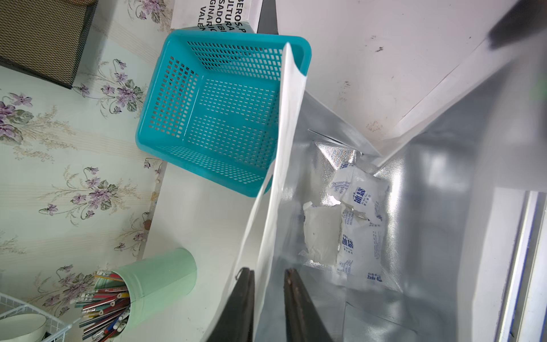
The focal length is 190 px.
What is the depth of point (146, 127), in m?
0.443
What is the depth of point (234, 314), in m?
0.066
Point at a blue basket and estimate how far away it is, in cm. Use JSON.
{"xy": [208, 125], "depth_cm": 49.7}
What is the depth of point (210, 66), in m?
0.486
